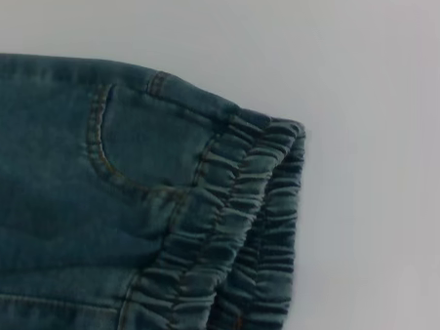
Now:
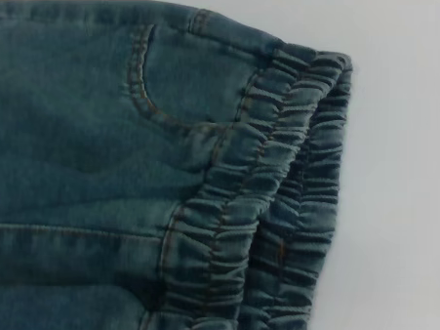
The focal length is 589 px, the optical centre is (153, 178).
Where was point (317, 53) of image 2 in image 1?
[271, 120]
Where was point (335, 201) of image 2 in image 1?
[290, 270]
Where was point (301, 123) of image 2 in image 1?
[257, 191]
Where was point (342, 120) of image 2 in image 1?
[297, 187]
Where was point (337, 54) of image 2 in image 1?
[290, 121]
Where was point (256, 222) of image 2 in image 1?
[213, 293]
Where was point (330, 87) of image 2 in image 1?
[284, 154]
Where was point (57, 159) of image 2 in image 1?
[12, 221]
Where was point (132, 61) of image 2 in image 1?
[90, 121]
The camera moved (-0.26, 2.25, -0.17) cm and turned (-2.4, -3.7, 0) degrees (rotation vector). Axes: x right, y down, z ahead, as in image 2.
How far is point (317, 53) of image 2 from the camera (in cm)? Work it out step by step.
In image 1: (271, 120)
Lens distortion: small
With the camera's turn undone = (271, 120) rotated by (2.4, 3.7, 0) degrees = (312, 94)
Shift in y = 94 - 53 = 41 px
Pixels from centre = 94 - 178 = -84 px
Depth = (focal length × move down - pixels from centre × move ahead) / shift = (589 × 2.25 - (-84) × (-0.17)) / 41 = (1325.25 - 14.28) / 41 = 1310.97 / 41 = 32.0 cm
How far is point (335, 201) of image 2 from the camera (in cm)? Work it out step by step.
In image 1: (290, 270)
Lens distortion: small
With the camera's turn undone = (290, 270) rotated by (2.4, 3.7, 0) degrees = (330, 246)
Shift in y = 246 - 201 = 45 px
Pixels from centre = 246 - 178 = 68 px
Depth = (focal length × move down - pixels from centre × move ahead) / shift = (589 × 2.25 - 68 × (-0.17)) / 45 = (1325.25 - (-11.56)) / 45 = 1336.81 / 45 = 29.7 cm
